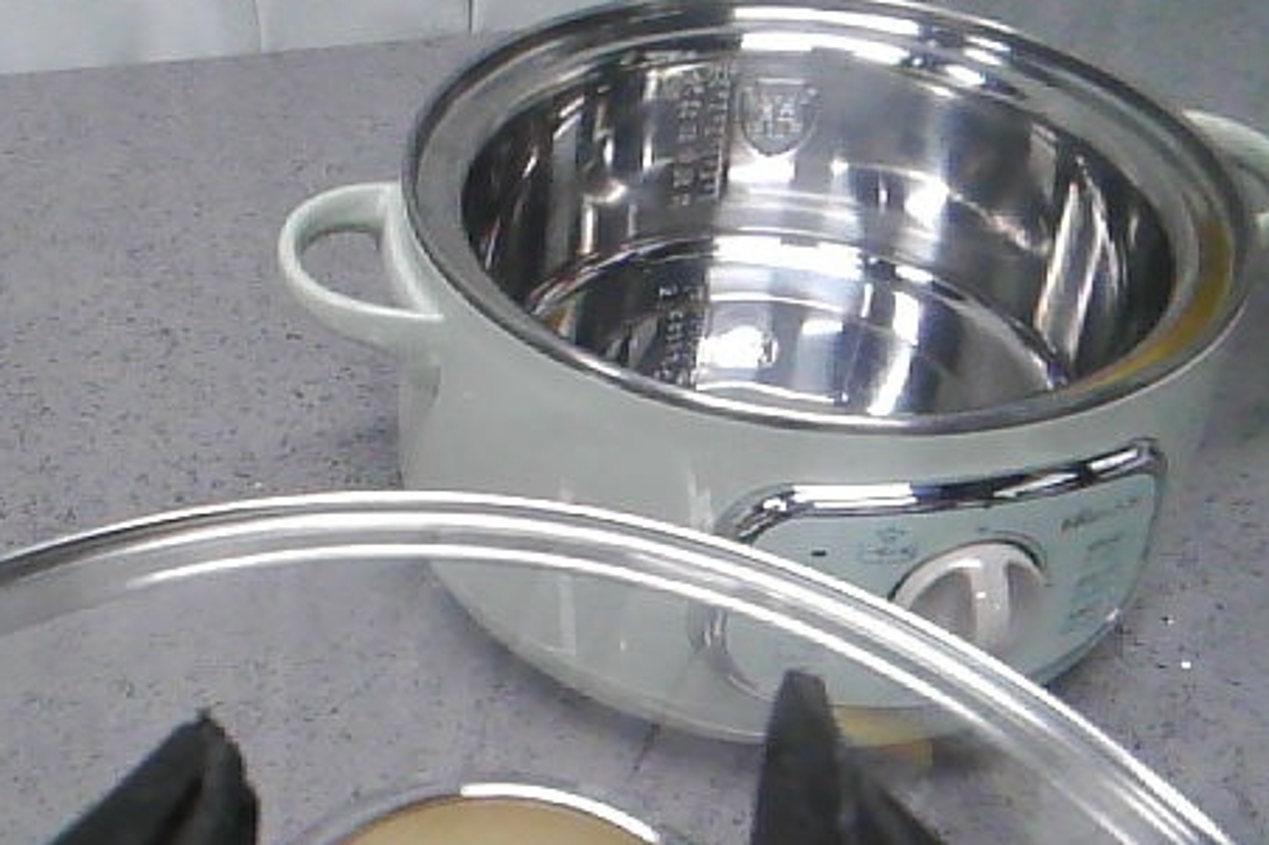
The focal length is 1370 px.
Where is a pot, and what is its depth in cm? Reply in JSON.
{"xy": [846, 284], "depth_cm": 49.6}
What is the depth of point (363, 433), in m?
0.512
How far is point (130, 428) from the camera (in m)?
0.514
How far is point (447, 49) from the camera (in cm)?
75.0
